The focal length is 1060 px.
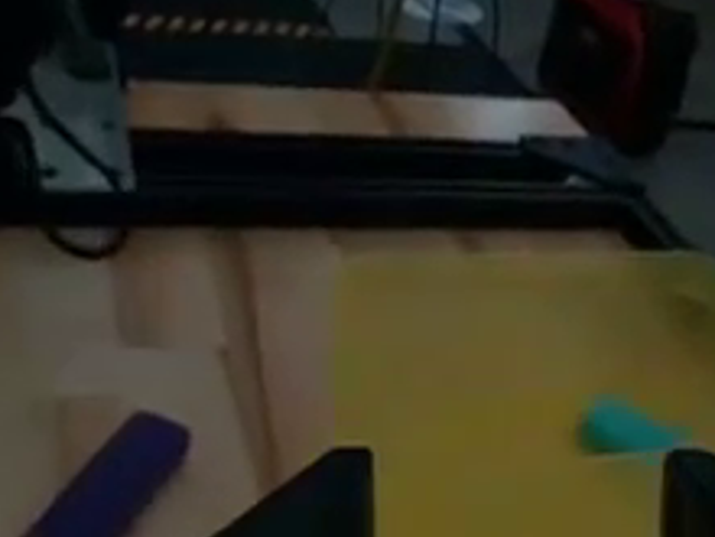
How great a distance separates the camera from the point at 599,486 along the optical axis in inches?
13.69

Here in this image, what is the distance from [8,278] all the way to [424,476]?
0.243 meters

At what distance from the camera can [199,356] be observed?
459 mm

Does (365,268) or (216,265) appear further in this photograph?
(216,265)

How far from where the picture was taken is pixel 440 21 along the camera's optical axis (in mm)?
3144

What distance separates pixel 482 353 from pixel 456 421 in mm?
35

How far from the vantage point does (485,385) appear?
0.462 meters

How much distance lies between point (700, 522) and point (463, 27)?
314.6cm

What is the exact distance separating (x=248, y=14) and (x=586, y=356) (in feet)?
8.212

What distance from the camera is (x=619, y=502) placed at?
1.170 feet

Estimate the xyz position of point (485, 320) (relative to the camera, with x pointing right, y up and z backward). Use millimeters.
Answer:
(56, -23, -453)

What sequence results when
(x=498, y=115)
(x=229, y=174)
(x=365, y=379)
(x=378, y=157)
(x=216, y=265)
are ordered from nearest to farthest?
(x=365, y=379)
(x=216, y=265)
(x=229, y=174)
(x=378, y=157)
(x=498, y=115)

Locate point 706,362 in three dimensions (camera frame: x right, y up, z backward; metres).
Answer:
(0.156, -0.042, -0.462)

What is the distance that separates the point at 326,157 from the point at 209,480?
254 mm

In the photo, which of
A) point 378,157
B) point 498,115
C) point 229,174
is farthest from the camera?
point 498,115

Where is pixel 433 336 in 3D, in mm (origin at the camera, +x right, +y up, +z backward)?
(33, -29, -448)

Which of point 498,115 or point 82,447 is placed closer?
point 82,447

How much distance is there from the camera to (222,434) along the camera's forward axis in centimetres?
41.8

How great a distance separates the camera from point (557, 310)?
0.461 m

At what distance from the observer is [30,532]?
346mm

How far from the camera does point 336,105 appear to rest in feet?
2.278

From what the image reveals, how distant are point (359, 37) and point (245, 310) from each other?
8.006ft

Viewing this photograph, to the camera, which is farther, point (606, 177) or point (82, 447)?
point (606, 177)
